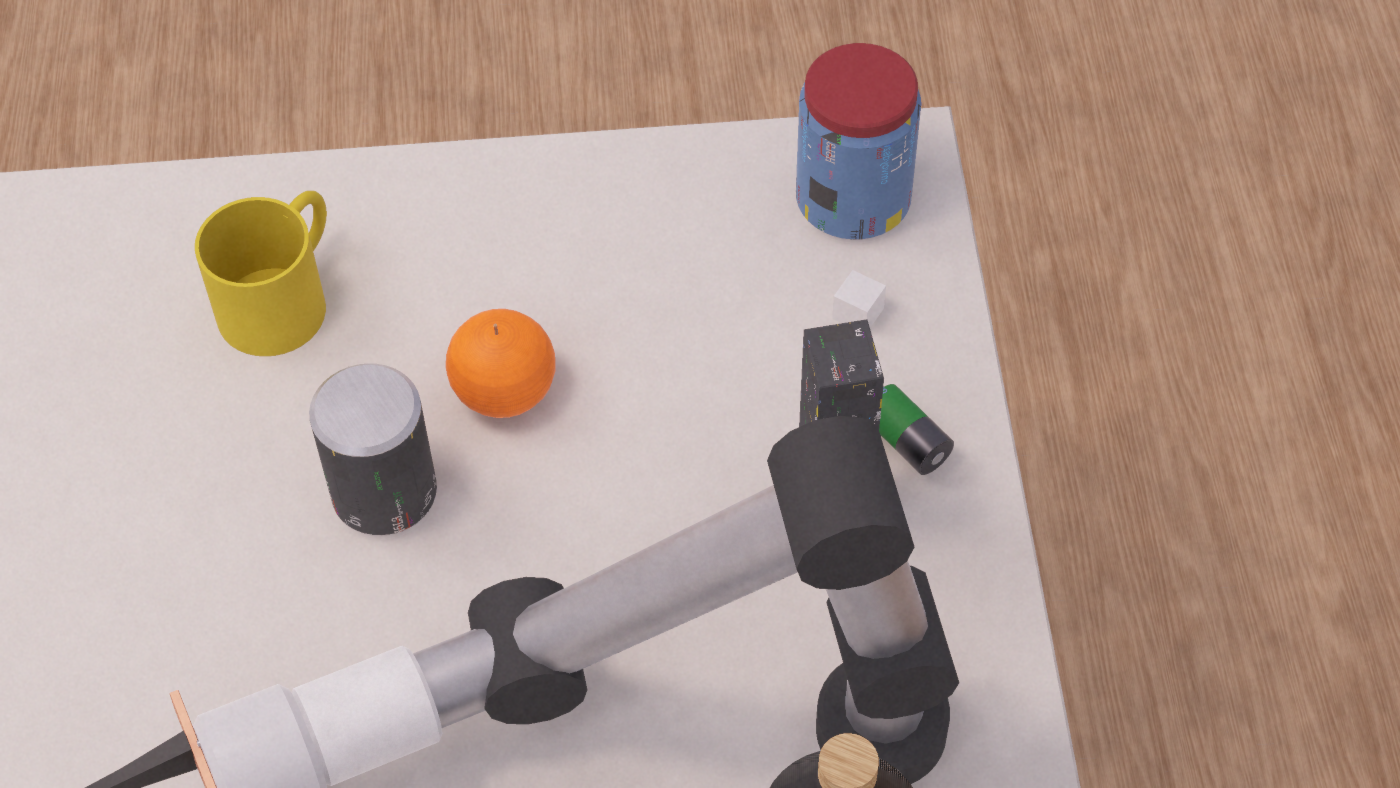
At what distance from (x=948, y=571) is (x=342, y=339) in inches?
18.72

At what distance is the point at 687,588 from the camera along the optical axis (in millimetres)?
1321

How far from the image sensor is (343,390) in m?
1.534

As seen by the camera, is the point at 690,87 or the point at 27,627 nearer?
the point at 27,627

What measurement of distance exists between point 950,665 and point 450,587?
37.6 centimetres

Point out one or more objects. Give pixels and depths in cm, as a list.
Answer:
- jar [857,141]: 164.5 cm
- block [858,299]: 167.4 cm

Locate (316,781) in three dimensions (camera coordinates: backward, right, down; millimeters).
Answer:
(-1399, -233, 235)

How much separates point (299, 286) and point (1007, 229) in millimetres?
1246

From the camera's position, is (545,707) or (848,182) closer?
(545,707)

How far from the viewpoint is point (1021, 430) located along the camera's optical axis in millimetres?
2544

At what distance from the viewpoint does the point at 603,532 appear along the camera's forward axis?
159.8cm

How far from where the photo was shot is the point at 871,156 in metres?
1.654

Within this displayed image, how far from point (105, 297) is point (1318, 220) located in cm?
153.5

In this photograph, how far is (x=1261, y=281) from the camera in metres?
2.656

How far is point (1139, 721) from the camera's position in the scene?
7.691 ft

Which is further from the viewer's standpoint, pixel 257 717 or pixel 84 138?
pixel 84 138

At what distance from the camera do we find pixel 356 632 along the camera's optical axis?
61.27 inches

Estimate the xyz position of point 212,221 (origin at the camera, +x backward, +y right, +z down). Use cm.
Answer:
(-165.2, -34.9, -12.3)
